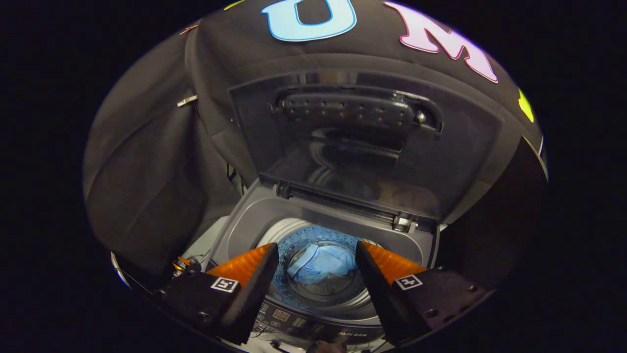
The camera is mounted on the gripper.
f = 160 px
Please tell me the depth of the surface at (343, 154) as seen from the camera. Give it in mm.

194 millimetres

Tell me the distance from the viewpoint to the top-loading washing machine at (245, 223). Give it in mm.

289 millimetres

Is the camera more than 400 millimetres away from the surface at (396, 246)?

nope

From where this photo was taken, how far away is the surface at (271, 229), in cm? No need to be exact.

35 centimetres

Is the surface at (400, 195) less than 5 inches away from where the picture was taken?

nope

